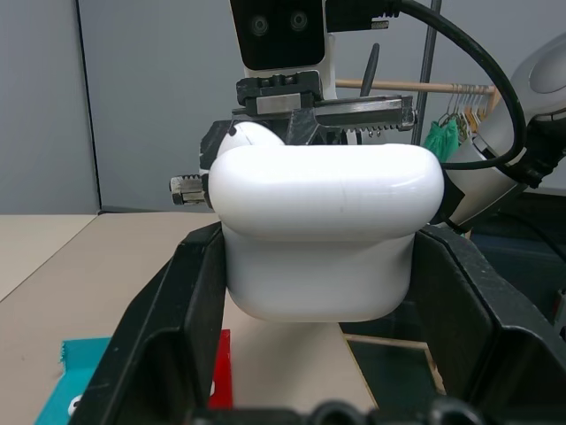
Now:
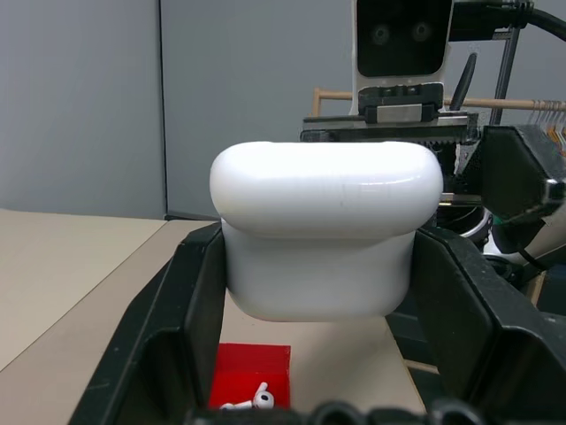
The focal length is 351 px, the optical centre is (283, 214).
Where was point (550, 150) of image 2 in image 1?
moved
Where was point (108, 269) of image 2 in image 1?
[31, 272]
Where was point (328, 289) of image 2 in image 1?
moved
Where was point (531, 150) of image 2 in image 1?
moved
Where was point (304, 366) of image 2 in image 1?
[246, 350]
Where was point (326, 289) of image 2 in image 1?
moved
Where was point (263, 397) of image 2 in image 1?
hidden
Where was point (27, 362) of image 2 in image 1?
out of view
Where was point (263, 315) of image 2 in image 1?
on the gripper
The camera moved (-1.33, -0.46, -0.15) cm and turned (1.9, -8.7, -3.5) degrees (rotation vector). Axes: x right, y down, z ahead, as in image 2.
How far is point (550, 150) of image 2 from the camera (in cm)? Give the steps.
Same point in image 1: it moved, so can't triangulate
Depth ≈ 9.6 cm
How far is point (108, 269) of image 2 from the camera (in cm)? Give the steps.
Same point in image 1: (31, 272)
Lens distortion: small
With the camera's turn undone = (31, 272) rotated by (-1.9, 8.7, 3.5) degrees = (100, 266)
Disparity in x = 100 − 108 = -8 px, too small to triangulate
Depth ≈ 53.3 cm
